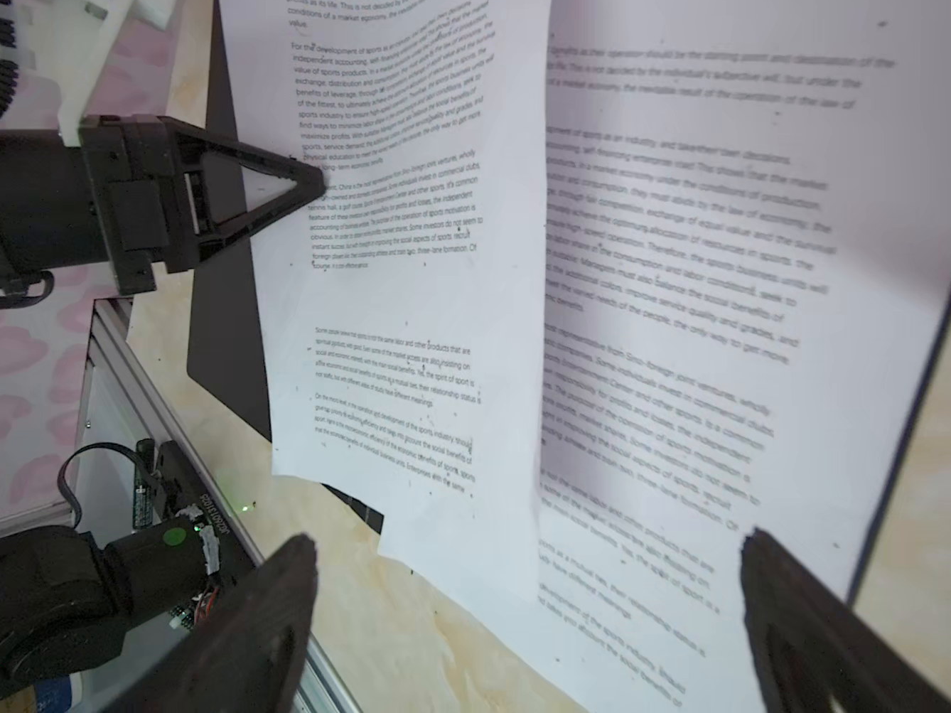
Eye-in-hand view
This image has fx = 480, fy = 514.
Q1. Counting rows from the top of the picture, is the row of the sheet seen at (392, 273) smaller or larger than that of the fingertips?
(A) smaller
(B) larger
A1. A

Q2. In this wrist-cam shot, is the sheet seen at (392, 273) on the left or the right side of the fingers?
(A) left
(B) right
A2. A

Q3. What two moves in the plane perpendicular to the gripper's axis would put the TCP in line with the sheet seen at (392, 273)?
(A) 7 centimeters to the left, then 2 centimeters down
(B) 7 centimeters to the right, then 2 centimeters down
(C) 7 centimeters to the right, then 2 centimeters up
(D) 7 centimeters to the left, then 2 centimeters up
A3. A

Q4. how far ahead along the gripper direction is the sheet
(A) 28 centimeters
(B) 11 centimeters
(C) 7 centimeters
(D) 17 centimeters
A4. D

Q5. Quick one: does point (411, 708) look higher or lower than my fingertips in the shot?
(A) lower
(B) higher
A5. A

